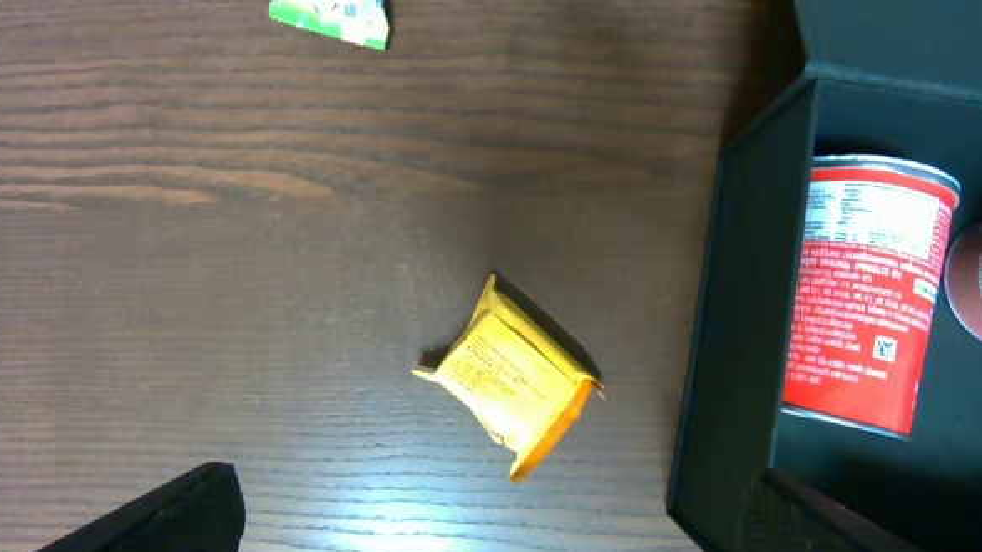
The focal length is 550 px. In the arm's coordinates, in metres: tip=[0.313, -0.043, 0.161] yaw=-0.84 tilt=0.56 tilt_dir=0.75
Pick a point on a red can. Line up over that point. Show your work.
Red can: pixel (882, 199)
Where the gripper would land: (488, 413)
Offset right in the picture ≈ 0.147 m
Offset up in the picture ≈ 0.085 m
Picture right, in the arm's axes = (cos(yaw), sin(yaw)) = (cos(-0.84), sin(-0.84)) = (0.667, -0.745)
Picture up, in the arm's axes = (-sin(yaw), cos(yaw)) = (0.745, 0.667)
Move = offset right × picture right + offset up × picture up = 0.147 × (0.667, -0.745) + 0.085 × (0.745, 0.667) = (0.161, -0.053) m
Goal = tip + move = (0.313, -0.043) + (0.161, -0.053) = (0.474, -0.096) m
Distance to move = √(0.161² + (-0.053)²) = 0.169 m
Lined up before moving (within 0.02 m)? 0.169 ≥ 0.02, so no
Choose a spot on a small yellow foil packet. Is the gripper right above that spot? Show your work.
Small yellow foil packet: pixel (507, 370)
Where the gripper would land: (488, 413)
Offset right in the picture ≈ 0.009 m
Offset up in the picture ≈ 0.019 m
Picture right, in the arm's axes = (cos(yaw), sin(yaw)) = (cos(-0.84), sin(-0.84)) = (0.667, -0.745)
Picture up, in the arm's axes = (-sin(yaw), cos(yaw)) = (0.745, 0.667)
Move = offset right × picture right + offset up × picture up = 0.009 × (0.667, -0.745) + 0.019 × (0.745, 0.667) = (0.020, 0.006) m
Goal = tip + move = (0.313, -0.043) + (0.020, 0.006) = (0.333, -0.037) m
Distance to move = √(0.020² + 0.006²) = 0.021 m
Lined up (within 0.02 m)? 0.021 ≥ 0.02, so no
